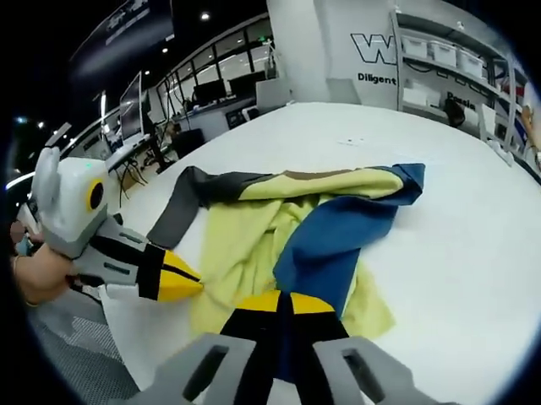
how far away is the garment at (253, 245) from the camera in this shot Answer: 18.9 centimetres
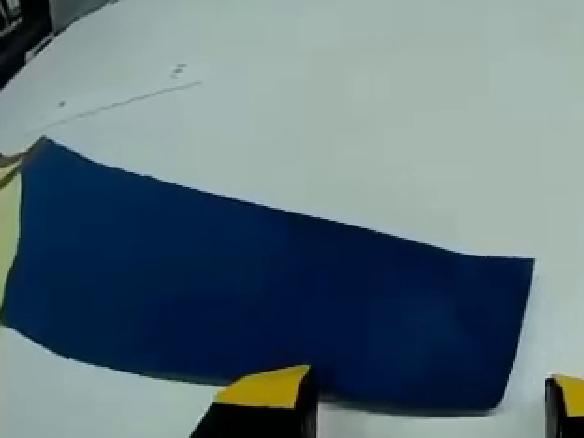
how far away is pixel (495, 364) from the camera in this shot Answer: 11.7 centimetres
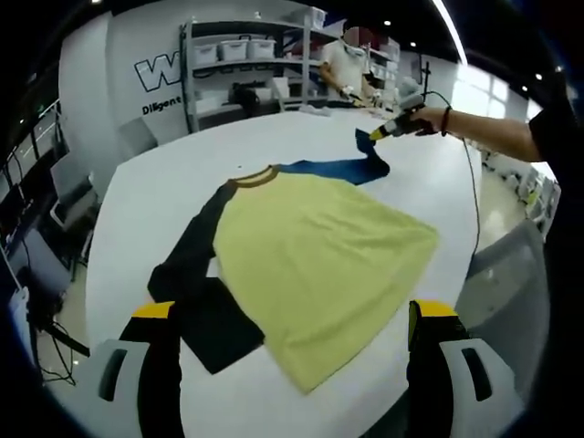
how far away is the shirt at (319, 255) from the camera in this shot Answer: 29.7 centimetres
